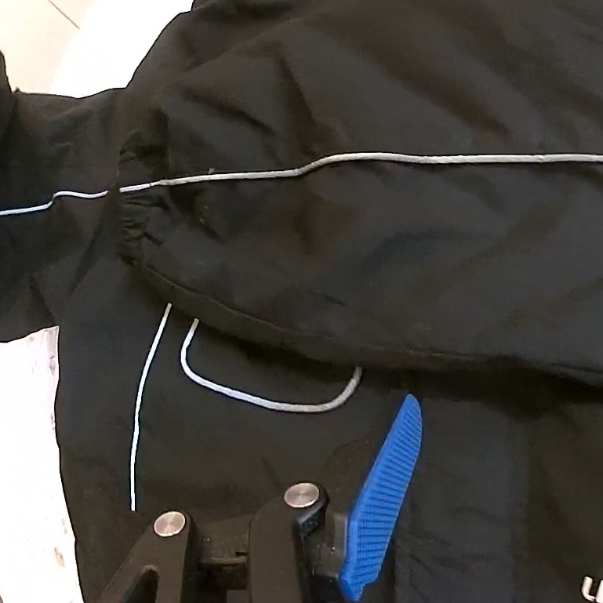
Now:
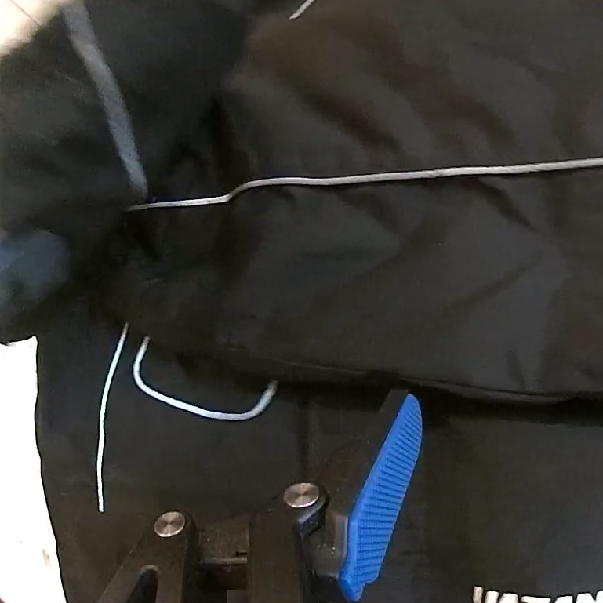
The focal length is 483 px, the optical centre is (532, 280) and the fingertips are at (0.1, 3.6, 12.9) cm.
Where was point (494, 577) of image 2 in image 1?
out of view
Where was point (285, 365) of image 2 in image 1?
[370, 349]
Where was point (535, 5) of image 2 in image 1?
out of view
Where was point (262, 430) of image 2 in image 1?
[339, 420]
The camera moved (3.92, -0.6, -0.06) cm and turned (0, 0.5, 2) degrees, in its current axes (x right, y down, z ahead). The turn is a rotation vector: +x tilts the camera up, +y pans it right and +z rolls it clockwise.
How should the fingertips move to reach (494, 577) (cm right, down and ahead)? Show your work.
Match in image 1: out of view, so can't triangulate
Depth by eye ≈ 14.0 cm
Right of the camera ≈ -1.3 cm
Down from the camera ≈ 10.0 cm
From the fingertips = (right, down, depth) - fingertips = (-1.3, 10.0, 14.0) - (0.1, 3.6, 12.9) = (-1.4, 6.4, 1.1) cm
Is that point where the fingertips would close? no
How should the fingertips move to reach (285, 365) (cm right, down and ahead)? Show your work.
Match in image 1: (370, 349)
Lens distortion: too large to triangulate
Depth by eye ≈ 17.1 cm
Right of the camera ≈ -9.8 cm
Down from the camera ≈ 3.3 cm
From the fingertips = (right, down, depth) - fingertips = (-9.8, 3.3, 17.1) - (0.1, 3.6, 12.9) = (-9.9, -0.3, 4.2) cm
Is that point where the fingertips would close? no
